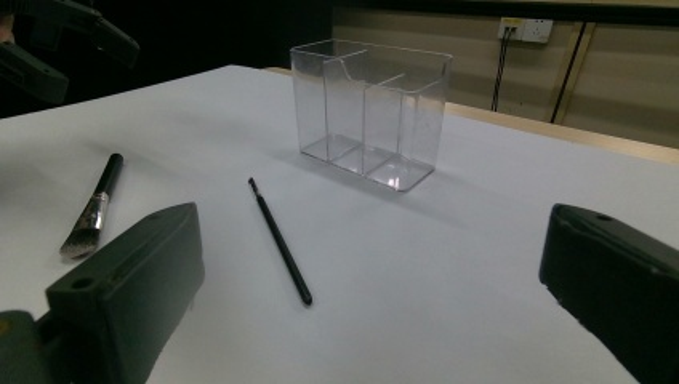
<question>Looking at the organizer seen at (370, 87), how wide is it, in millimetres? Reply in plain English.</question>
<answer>Edge to edge, the organizer seen at (370, 87) spans 131 millimetres.</answer>
